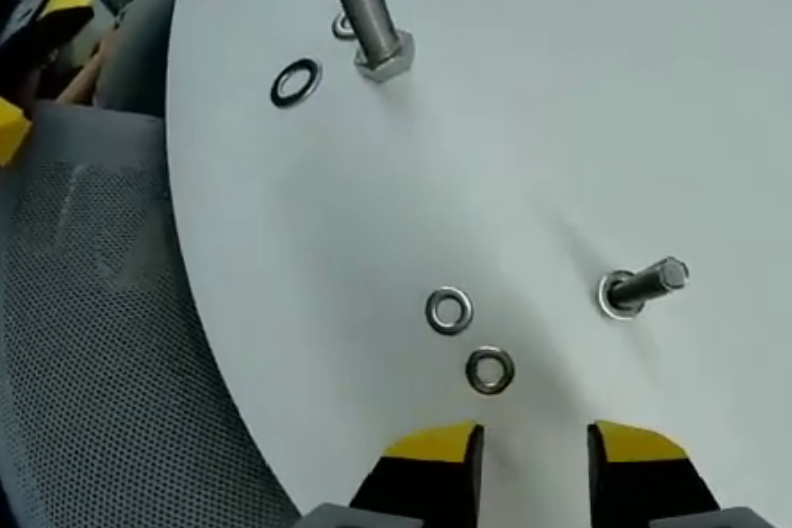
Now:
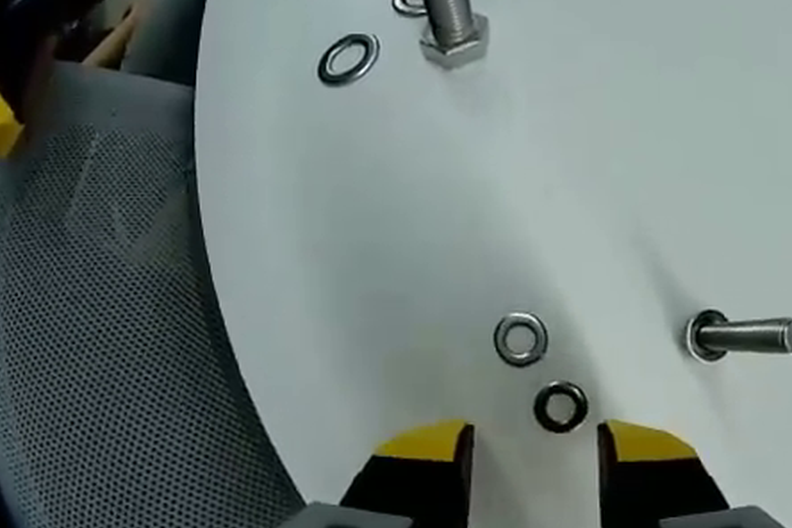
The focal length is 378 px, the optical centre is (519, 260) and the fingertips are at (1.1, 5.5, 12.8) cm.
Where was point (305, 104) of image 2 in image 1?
[261, 125]
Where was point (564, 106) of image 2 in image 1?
[481, 105]
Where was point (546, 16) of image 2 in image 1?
[466, 27]
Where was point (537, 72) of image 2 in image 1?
[457, 78]
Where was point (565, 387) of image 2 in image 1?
[492, 352]
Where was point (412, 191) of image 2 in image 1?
[354, 193]
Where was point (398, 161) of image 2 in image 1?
[341, 168]
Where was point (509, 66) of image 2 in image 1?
[435, 76]
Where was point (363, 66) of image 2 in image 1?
[308, 88]
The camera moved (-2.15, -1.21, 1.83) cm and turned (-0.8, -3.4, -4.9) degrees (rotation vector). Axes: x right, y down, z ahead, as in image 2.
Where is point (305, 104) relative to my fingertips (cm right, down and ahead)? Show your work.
In image 1: (261, 125)
Lens distortion: too large to triangulate
Depth: about 16.0 cm
Right of the camera: about -11.0 cm
Down from the camera: about -8.0 cm
Offset = (right, down, depth) - fingertips = (-11.0, -8.0, 16.0) - (1.1, 5.5, 12.8) = (-12.1, -13.5, 3.2) cm
Between the fingers? no
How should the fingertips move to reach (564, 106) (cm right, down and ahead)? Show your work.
In image 1: (481, 105)
Lens distortion: too large to triangulate
Depth: about 15.2 cm
Right of the camera: about 1.9 cm
Down from the camera: about -6.6 cm
Offset = (right, down, depth) - fingertips = (1.9, -6.6, 15.2) - (1.1, 5.5, 12.8) = (0.8, -12.1, 2.4) cm
Between the fingers? no
